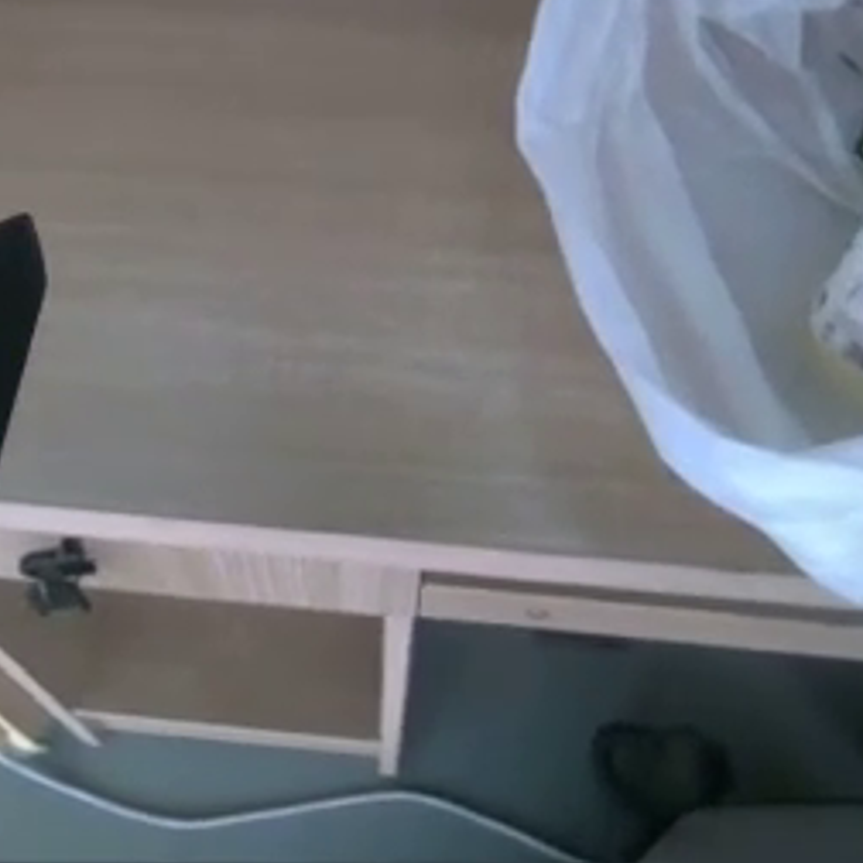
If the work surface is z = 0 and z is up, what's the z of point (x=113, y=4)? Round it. 0 centimeters
